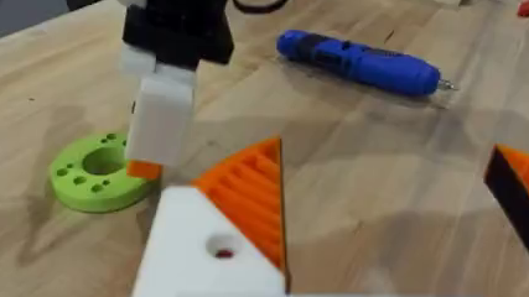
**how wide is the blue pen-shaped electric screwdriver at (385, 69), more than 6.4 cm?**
no

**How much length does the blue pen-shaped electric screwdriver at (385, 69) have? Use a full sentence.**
The overall length of the blue pen-shaped electric screwdriver at (385, 69) works out to 23.1 cm.

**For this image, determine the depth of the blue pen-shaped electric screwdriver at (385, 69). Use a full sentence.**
The z-distance from the camera to the blue pen-shaped electric screwdriver at (385, 69) is 52.8 cm.

